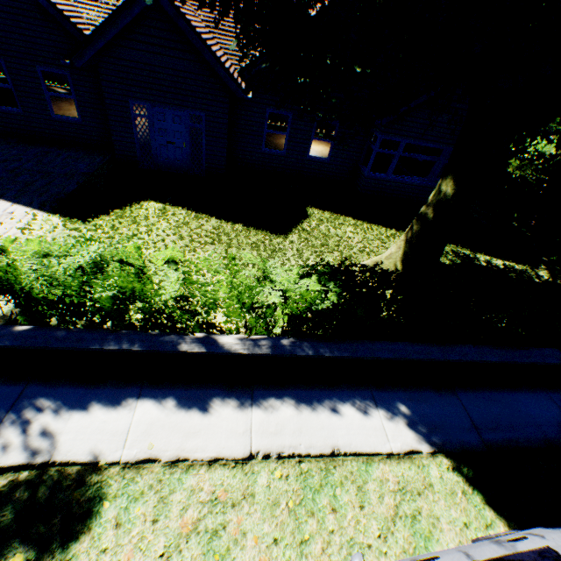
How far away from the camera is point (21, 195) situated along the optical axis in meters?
8.14

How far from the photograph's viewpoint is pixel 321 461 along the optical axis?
13.7 feet

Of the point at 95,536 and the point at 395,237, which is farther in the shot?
the point at 395,237

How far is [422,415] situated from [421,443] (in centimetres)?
52

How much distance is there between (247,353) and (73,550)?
291cm

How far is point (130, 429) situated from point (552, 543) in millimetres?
5202

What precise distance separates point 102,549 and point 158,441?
1.15 metres

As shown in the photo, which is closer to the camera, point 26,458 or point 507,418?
point 26,458

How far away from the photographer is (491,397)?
5.57 metres

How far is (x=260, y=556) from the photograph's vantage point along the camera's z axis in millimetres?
3303

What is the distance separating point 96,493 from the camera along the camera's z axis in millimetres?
3469

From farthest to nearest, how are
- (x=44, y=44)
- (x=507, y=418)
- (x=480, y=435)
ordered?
(x=44, y=44) → (x=507, y=418) → (x=480, y=435)

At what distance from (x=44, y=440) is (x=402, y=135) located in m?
13.4

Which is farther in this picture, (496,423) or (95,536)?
(496,423)

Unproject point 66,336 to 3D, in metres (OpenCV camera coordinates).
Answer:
(-3.19, 0.83, 4.17)

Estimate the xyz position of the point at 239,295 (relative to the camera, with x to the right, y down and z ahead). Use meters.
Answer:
(-0.64, 0.24, 4.38)

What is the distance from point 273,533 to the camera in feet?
11.4

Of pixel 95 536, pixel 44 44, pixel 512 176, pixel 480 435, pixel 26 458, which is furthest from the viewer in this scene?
pixel 512 176

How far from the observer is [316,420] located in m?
4.63

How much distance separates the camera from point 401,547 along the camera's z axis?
11.8 ft

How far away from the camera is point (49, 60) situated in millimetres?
9594

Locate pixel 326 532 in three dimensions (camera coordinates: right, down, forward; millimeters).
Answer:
(586, 3209, 3572)

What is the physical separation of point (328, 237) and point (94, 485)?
8.02 m
